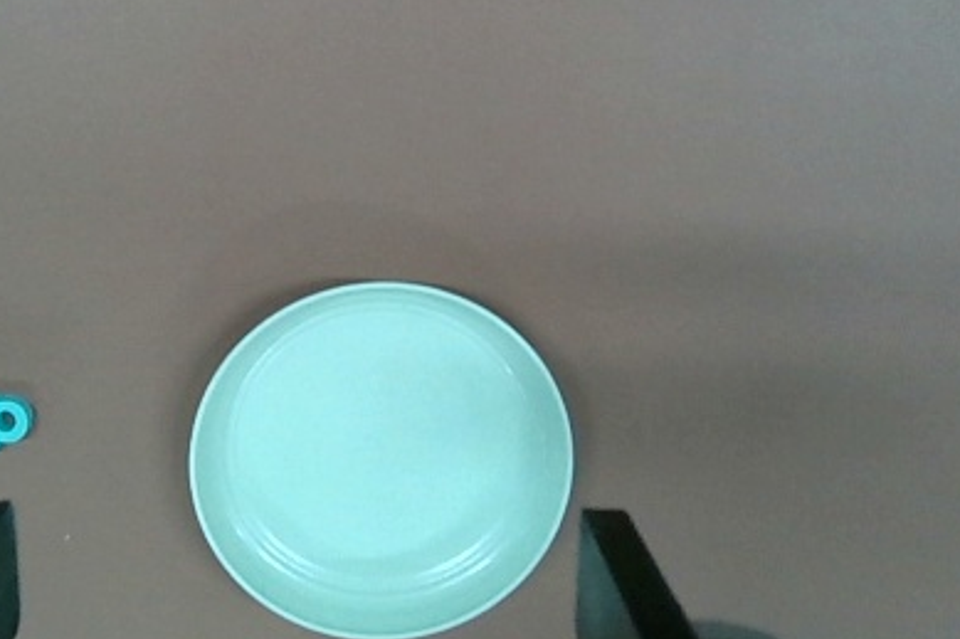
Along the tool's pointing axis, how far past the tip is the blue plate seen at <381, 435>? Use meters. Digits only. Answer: 0.34
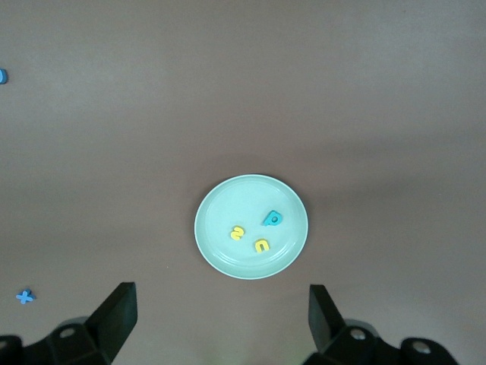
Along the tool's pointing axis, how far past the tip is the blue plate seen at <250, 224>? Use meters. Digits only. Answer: 0.37
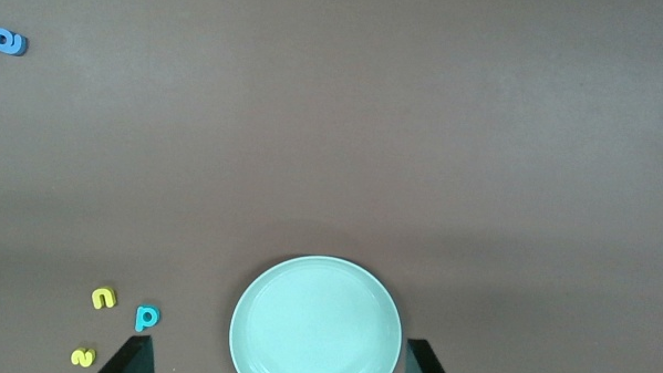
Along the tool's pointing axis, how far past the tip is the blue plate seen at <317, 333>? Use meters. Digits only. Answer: 0.33
